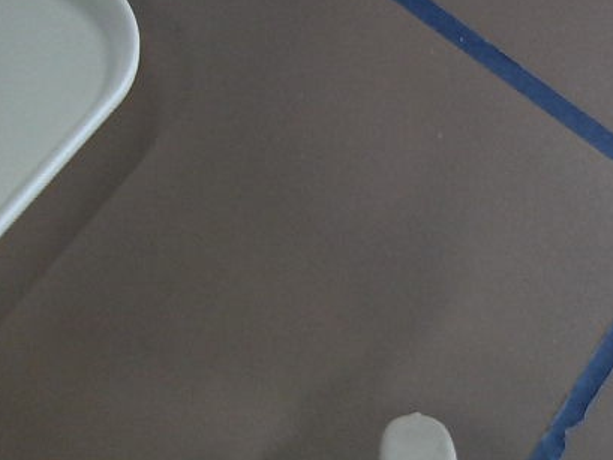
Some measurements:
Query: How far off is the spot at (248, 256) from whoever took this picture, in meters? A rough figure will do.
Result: Approximately 0.25 meters.
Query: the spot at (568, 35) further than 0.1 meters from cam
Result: yep
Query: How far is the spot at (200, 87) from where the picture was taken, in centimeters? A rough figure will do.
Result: The camera is 26 centimeters from the spot at (200, 87).
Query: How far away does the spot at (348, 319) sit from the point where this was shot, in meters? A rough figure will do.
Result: The camera is 0.25 meters from the spot at (348, 319).
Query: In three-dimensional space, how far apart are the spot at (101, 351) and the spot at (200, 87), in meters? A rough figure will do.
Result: Close to 0.10 meters.
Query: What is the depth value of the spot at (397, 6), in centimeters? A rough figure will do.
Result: Roughly 27 centimeters.
